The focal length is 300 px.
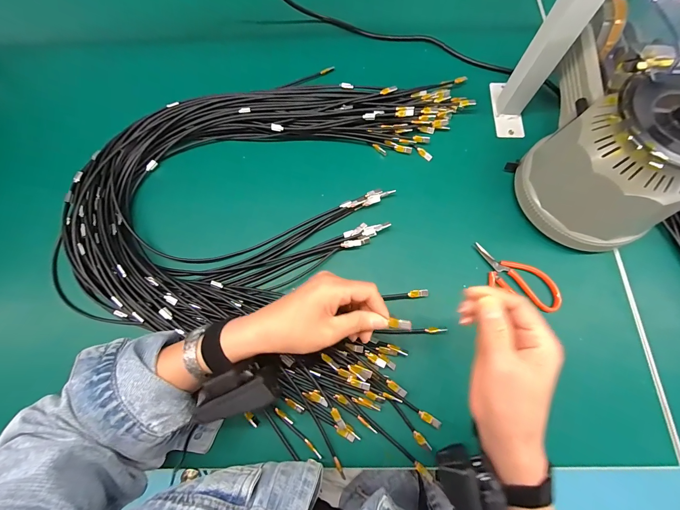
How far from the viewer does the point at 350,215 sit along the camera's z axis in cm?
40.3

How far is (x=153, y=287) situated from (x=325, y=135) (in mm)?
305

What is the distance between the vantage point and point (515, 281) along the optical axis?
0.369 meters

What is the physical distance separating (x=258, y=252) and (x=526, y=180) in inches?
14.04

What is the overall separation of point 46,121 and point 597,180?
3.362ft

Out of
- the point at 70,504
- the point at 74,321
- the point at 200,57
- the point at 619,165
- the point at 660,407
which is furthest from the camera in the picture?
the point at 200,57

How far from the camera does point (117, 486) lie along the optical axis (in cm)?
26.5

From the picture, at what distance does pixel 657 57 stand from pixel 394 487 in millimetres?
545

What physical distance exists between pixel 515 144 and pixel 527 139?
21mm

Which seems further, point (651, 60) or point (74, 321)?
point (74, 321)

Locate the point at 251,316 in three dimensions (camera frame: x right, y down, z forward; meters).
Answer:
(-0.081, 0.057, 0.276)

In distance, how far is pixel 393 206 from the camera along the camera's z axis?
0.410 m

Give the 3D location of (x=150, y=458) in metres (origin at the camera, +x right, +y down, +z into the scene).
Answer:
(-0.181, 0.195, 0.288)

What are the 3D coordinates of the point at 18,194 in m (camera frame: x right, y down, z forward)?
(-0.665, -0.125, 0.624)

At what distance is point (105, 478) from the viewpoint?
262mm

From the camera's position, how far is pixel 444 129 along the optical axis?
0.438 meters

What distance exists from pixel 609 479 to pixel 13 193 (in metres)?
2.612

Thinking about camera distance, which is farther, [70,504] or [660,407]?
[660,407]

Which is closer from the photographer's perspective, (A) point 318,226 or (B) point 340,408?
(B) point 340,408

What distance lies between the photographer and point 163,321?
352 mm

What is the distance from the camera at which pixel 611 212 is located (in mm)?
317

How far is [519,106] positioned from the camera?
0.423 meters

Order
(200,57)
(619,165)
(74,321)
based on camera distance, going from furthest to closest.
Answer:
(200,57) → (74,321) → (619,165)
